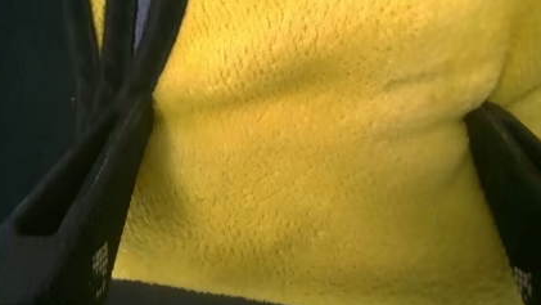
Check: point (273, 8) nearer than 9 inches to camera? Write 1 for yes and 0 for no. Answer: 1
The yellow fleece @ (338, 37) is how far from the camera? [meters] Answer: About 0.105 meters.
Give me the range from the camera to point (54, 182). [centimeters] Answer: About 8.7 centimeters.
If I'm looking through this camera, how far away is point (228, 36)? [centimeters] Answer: About 11.2 centimeters.
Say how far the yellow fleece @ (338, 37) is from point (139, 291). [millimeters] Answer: About 145 millimeters.
